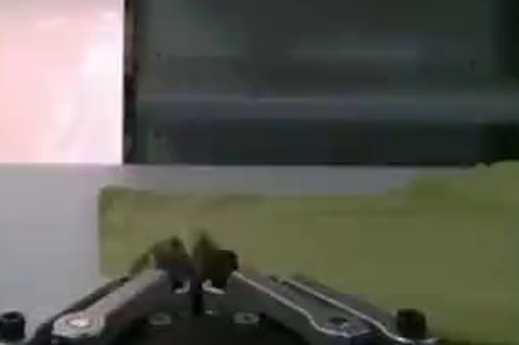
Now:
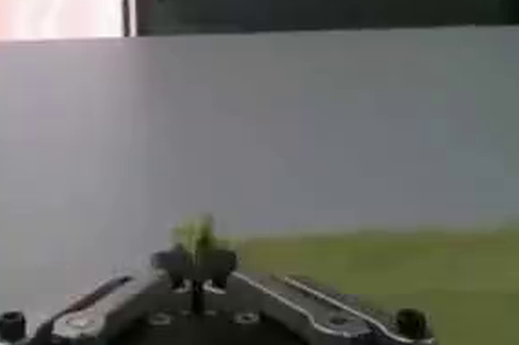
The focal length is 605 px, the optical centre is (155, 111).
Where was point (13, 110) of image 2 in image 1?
out of view
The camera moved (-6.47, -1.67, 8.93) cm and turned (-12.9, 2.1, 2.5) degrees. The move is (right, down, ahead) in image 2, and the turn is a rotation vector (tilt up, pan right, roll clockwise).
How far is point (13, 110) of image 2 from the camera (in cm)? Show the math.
In image 1: out of view, so can't triangulate
Depth ≈ 37.4 cm
